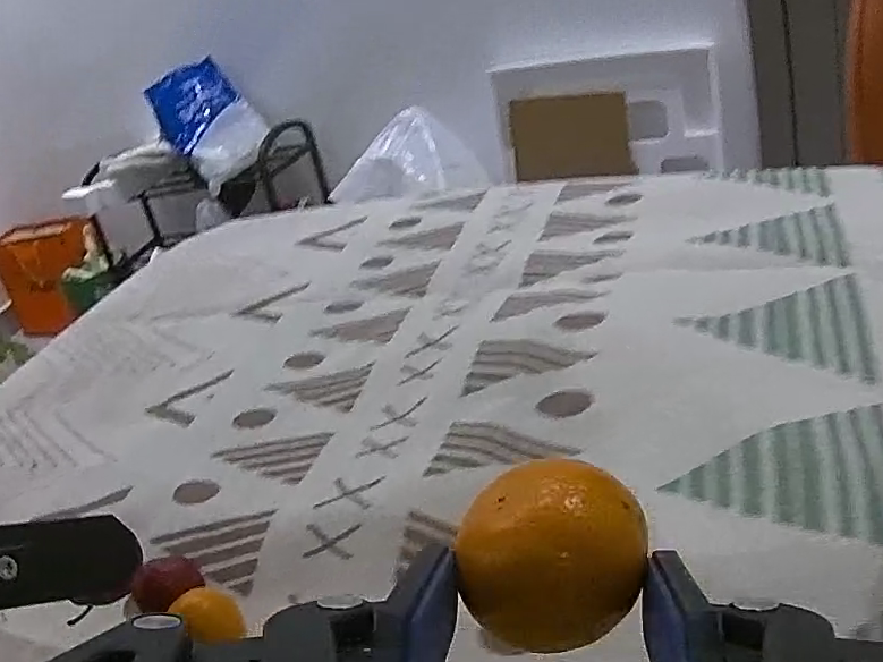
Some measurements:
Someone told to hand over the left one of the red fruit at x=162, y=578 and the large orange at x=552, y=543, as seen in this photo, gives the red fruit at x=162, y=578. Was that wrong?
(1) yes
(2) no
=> 2
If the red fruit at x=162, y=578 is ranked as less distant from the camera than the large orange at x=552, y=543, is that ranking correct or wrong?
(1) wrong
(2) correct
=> 1
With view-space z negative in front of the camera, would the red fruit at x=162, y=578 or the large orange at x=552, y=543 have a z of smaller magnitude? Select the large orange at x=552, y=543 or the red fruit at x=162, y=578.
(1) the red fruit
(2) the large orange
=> 2
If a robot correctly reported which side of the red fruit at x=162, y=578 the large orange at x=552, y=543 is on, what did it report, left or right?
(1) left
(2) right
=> 2
